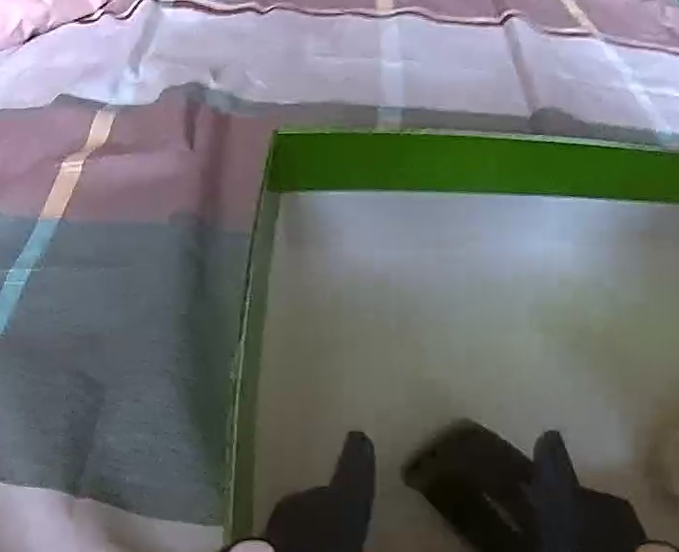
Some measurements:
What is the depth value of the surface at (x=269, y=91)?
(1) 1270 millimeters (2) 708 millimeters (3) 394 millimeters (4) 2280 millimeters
(3)
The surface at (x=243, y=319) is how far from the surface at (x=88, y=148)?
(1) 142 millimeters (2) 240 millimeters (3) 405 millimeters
(2)
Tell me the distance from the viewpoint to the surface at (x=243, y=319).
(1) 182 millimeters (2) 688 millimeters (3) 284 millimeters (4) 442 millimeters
(1)
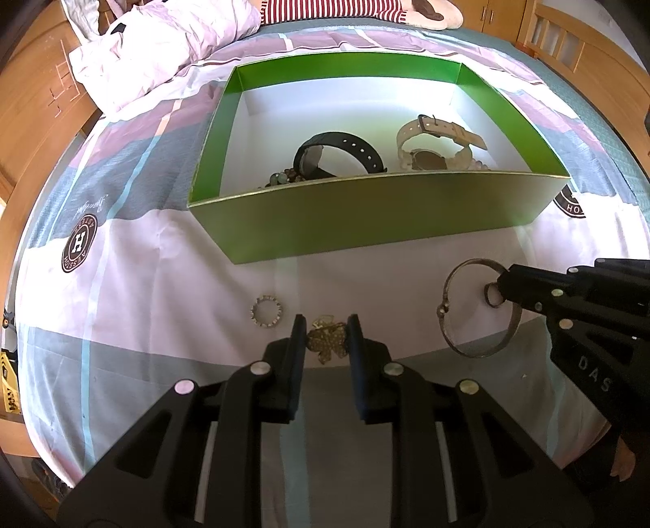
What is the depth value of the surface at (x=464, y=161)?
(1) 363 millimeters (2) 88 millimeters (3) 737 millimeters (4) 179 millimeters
(4)
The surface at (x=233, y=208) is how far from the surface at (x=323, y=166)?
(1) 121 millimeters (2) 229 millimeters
(1)
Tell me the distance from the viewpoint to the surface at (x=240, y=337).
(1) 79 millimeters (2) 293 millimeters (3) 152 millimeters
(3)
